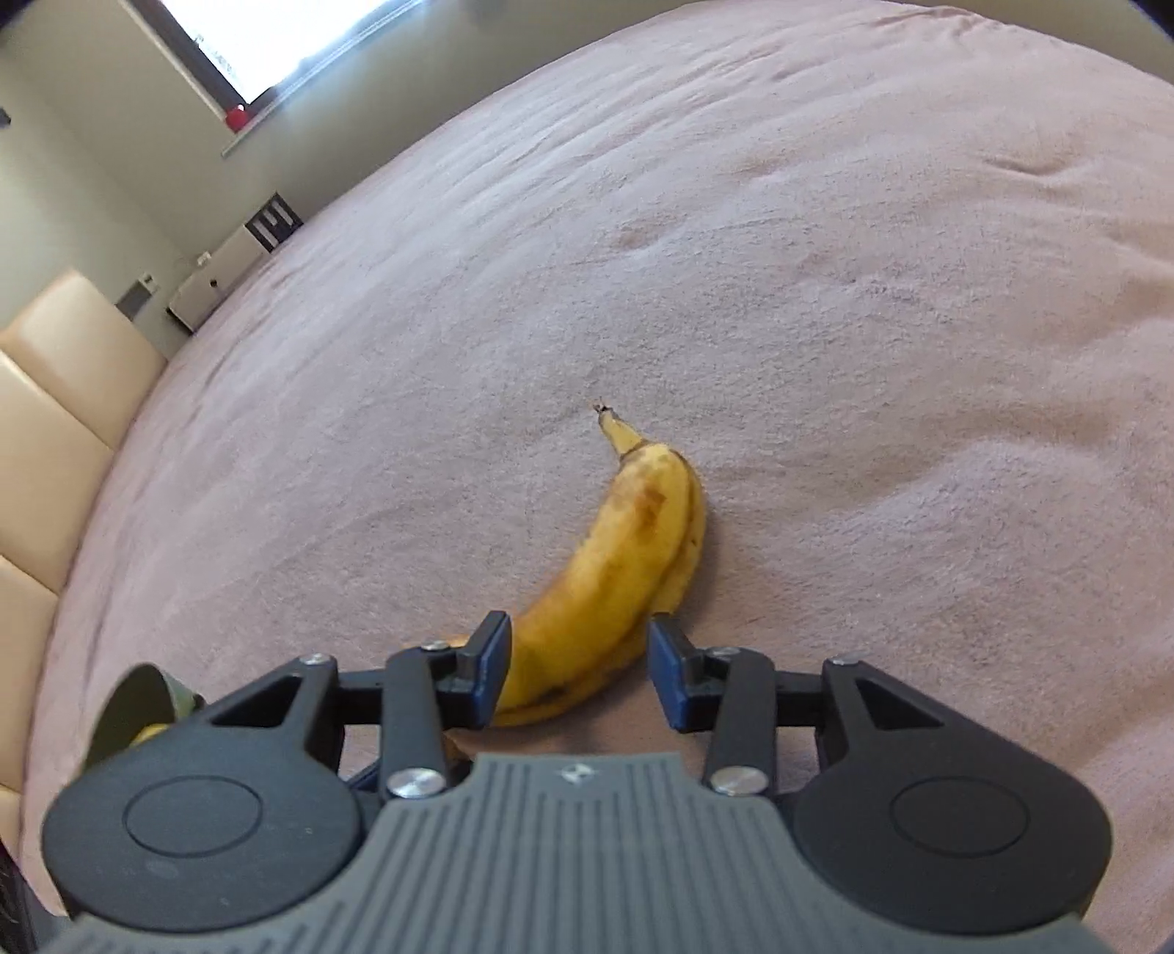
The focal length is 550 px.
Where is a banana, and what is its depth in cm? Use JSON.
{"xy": [615, 580], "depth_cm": 17.2}
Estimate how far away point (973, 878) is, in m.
0.04
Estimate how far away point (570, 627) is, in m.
0.17
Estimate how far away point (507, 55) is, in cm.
155.1
